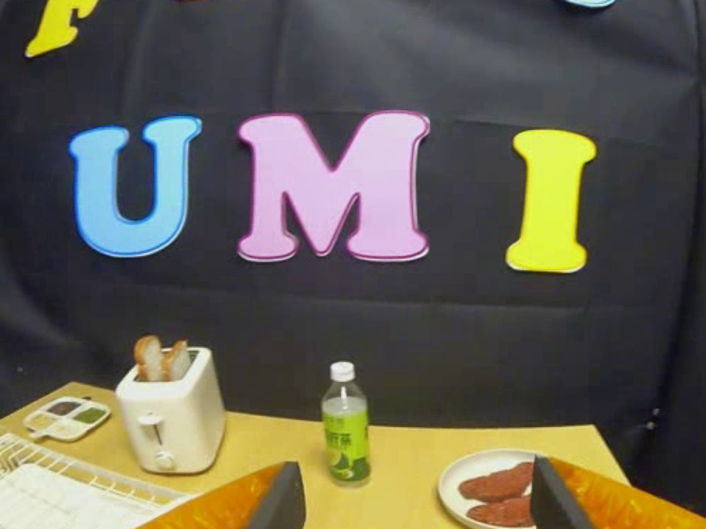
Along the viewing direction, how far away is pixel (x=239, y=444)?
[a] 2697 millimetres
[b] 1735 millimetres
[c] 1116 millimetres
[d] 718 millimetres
d
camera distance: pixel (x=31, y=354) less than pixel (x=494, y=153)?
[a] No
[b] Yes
a
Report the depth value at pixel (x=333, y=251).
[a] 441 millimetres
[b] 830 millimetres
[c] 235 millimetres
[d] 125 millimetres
b
